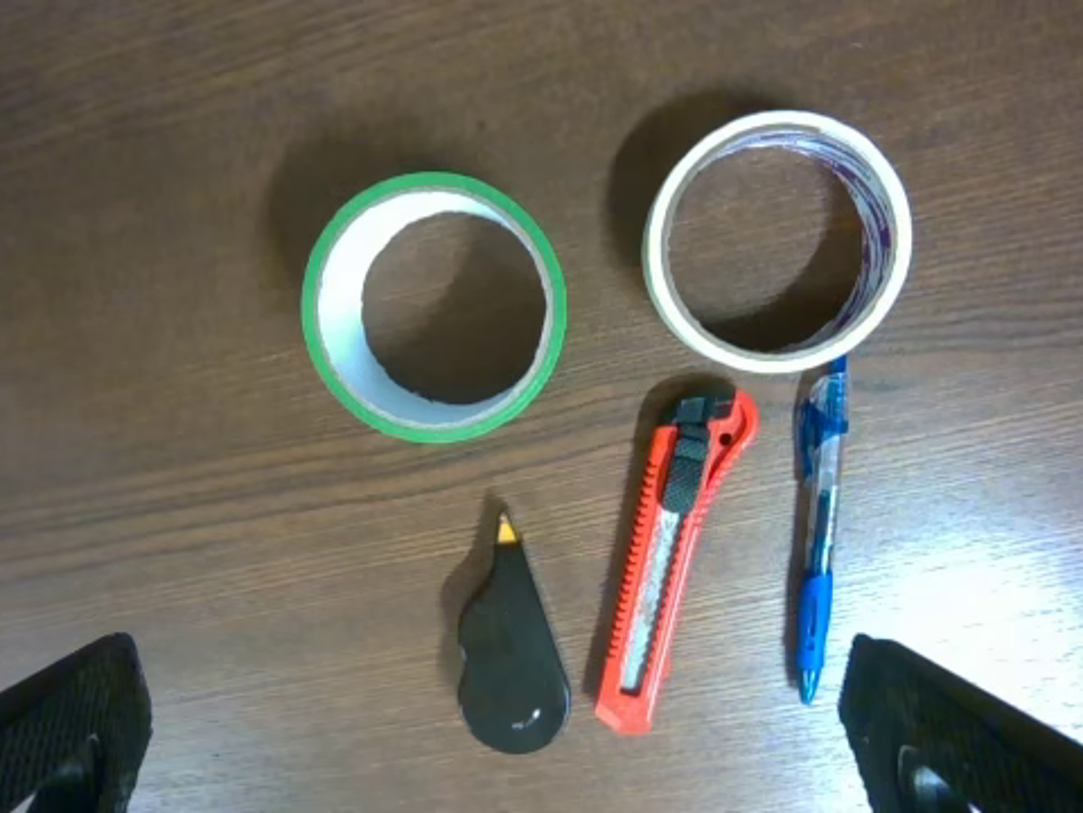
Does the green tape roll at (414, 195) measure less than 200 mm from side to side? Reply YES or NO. YES
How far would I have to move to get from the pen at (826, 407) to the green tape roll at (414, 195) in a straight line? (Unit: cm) 17.3 cm
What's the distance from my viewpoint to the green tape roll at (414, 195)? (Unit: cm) 24.3 cm
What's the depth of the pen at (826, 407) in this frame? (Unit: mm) 280 mm
